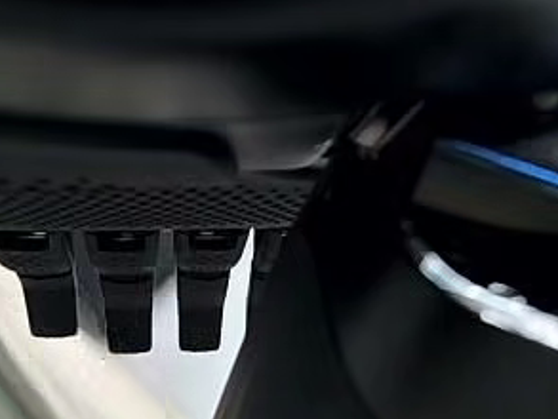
Query: Assess if the point at (292,208) is at a larger distance from the camera than the point at (366,364). Write 1 for yes and 0 for no.
Result: 1
Query: Compute the depth of the point at (151,181) in camera coordinates. [inches]
Result: 2.7
Query: Depth reading at the point at (280,195) (inches)?
Result: 3.2
